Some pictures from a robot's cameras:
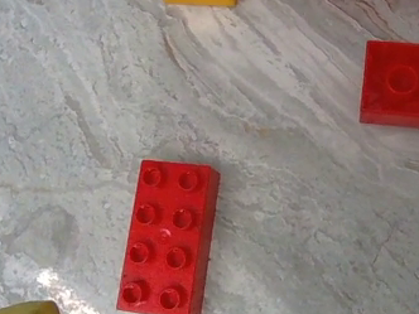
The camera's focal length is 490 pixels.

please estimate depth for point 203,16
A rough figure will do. 249 mm
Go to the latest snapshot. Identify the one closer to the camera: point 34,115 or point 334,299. Point 334,299
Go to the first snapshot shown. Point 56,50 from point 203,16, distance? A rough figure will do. 81 mm
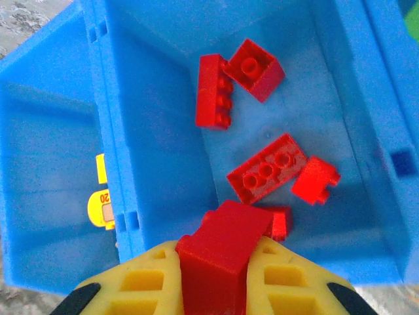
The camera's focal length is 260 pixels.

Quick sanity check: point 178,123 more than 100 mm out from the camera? Yes
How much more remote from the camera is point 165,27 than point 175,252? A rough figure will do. 138 mm
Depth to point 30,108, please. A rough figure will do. 268 mm
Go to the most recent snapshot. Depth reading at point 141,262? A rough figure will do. 74 mm
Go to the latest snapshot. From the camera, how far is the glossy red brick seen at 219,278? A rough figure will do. 71 mm
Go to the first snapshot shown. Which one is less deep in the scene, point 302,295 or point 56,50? Point 302,295
